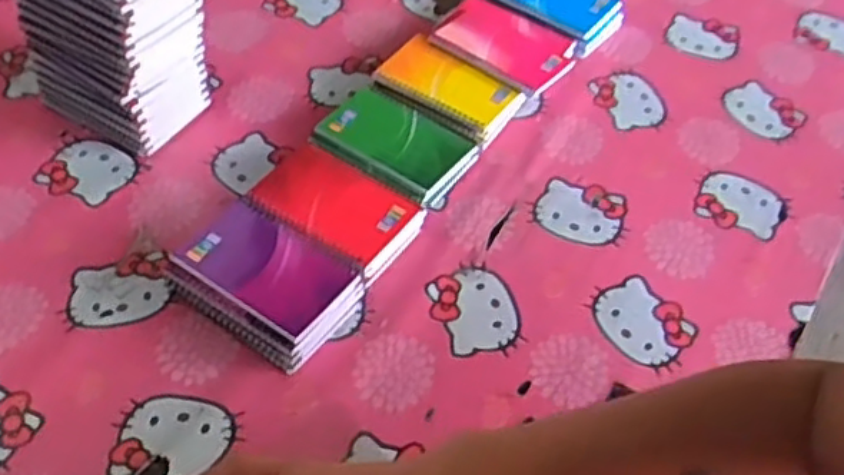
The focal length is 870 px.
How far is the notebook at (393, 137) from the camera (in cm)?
82.7
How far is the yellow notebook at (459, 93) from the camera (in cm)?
86.2
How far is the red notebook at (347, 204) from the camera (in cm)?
76.3
